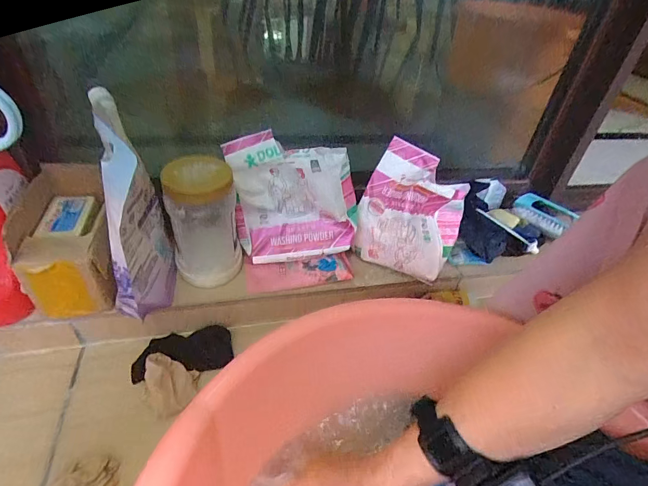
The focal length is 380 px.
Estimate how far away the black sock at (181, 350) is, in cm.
55.9
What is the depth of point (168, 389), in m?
0.479
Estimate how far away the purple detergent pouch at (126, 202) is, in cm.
49.6
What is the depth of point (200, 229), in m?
0.518
